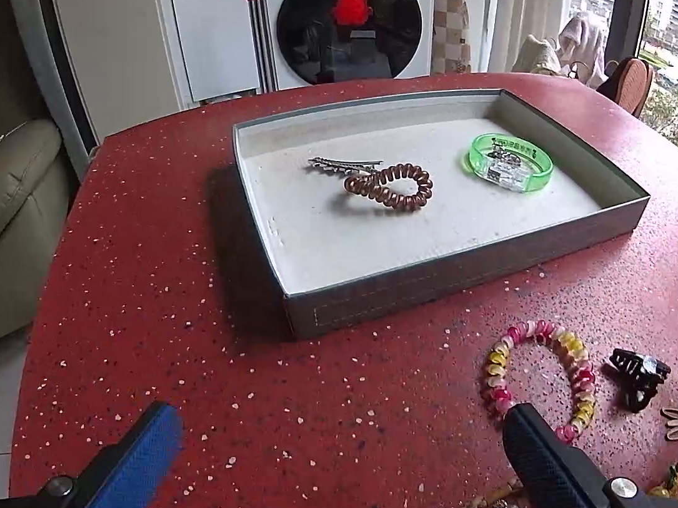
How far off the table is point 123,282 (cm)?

0.0

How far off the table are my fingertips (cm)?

4.9

